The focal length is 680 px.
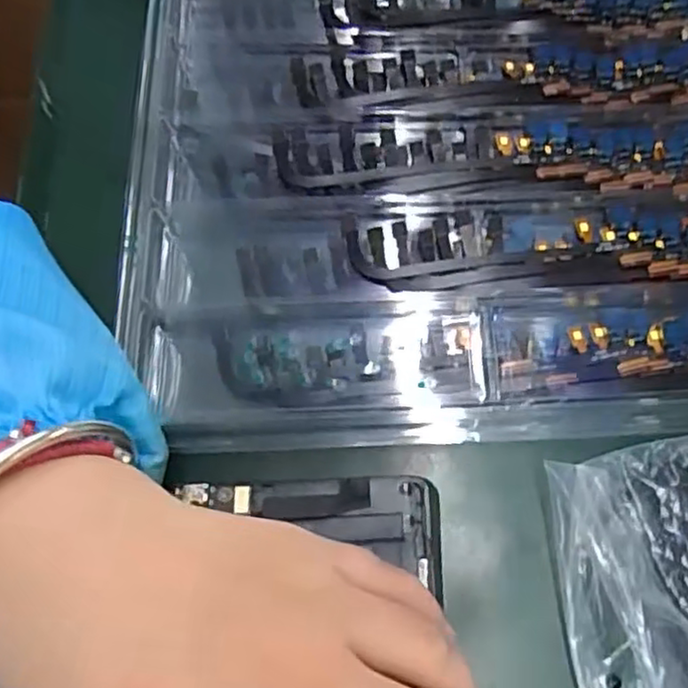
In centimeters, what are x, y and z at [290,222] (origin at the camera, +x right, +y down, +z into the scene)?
(-1.9, -4.8, 27.7)

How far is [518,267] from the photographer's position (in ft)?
0.836

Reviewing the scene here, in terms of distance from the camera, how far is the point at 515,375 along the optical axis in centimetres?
24.5

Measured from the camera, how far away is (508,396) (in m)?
0.244

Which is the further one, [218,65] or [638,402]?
[218,65]

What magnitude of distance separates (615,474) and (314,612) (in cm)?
12.0

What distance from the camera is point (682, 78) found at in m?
0.288

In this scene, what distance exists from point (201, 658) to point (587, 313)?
0.178m

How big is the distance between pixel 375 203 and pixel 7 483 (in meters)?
0.161

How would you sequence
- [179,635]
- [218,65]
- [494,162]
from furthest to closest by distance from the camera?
1. [218,65]
2. [494,162]
3. [179,635]

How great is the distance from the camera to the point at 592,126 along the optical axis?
280 mm

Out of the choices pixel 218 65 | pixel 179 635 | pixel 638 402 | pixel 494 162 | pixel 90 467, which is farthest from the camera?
pixel 218 65

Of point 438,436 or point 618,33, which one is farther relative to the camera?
point 618,33

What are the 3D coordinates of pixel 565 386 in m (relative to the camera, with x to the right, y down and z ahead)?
(0.083, 0.016, 0.243)

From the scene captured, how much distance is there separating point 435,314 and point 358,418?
4.8cm

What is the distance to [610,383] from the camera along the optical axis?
0.798 feet

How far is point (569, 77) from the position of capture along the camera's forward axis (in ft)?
0.956

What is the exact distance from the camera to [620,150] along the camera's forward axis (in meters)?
0.274

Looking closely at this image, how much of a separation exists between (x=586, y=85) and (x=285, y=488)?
21.3 cm

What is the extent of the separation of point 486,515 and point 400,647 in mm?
74

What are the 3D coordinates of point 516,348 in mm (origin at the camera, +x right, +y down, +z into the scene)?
(66, 2, 251)

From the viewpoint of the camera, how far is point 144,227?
276 millimetres

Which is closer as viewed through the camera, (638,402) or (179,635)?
(179,635)
